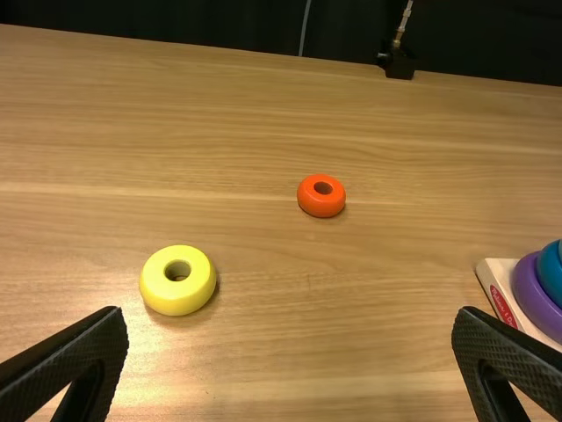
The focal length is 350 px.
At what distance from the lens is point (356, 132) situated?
1.373 ft

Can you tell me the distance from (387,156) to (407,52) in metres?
0.282

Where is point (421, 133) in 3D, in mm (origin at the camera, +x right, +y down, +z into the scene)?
(178, -98, 441)

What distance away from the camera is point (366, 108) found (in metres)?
0.469

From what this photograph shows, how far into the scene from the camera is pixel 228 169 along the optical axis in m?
0.334

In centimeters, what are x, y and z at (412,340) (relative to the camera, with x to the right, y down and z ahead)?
(8.6, 8.9, 23.0)

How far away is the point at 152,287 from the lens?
0.688 ft

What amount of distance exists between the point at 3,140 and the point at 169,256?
229mm

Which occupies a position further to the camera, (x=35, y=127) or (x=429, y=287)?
(x=35, y=127)

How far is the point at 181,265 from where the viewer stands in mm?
229

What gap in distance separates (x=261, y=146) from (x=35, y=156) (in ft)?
0.693

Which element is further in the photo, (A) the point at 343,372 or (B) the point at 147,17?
(B) the point at 147,17

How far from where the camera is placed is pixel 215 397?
0.189 metres

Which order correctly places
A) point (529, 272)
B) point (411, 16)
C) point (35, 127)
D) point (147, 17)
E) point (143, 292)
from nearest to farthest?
point (143, 292), point (529, 272), point (35, 127), point (147, 17), point (411, 16)

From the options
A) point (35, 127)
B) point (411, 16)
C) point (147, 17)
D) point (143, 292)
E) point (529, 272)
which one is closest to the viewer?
point (143, 292)

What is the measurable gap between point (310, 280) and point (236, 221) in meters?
0.080

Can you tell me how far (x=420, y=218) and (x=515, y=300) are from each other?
104 millimetres

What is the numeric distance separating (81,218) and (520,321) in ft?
1.077

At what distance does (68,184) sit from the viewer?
291 millimetres

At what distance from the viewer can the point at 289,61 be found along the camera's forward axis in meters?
0.552

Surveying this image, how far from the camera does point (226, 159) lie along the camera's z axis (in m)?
0.345

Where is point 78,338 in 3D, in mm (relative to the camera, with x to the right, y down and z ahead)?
(-41, 26, 68)

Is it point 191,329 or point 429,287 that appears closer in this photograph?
point 191,329
